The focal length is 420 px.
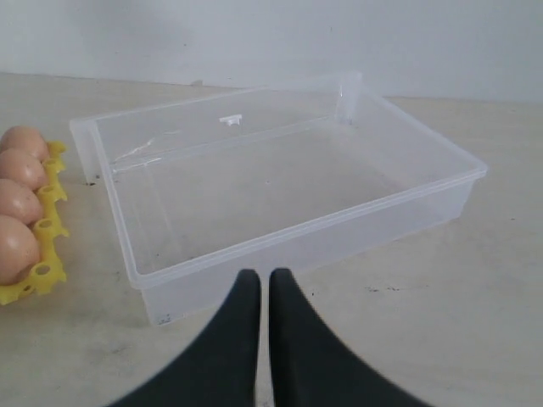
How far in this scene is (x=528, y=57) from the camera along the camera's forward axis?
1.891 ft

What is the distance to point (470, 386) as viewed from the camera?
27.8cm

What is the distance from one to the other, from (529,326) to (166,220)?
319 millimetres

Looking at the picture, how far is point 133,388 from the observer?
0.912 feet

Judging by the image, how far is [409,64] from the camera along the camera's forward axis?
2.000ft

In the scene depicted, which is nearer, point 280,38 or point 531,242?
point 531,242

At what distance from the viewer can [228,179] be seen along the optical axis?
469 mm

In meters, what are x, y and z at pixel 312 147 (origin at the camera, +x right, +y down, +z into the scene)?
(0.053, -0.048, 0.524)

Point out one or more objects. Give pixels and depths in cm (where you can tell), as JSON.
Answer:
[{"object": "clear box", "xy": [255, 246]}, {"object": "yellow tray", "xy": [38, 281], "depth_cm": 31.6}]

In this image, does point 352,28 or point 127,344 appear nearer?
point 127,344

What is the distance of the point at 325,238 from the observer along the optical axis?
335mm

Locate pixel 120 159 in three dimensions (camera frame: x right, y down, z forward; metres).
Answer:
(-0.170, -0.030, 0.475)

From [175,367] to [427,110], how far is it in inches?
23.83

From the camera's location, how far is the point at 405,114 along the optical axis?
0.452m

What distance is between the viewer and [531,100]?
2.015ft

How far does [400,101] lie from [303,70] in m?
0.153

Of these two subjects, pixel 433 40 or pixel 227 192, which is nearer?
pixel 227 192

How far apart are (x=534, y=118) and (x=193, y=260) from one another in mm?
536
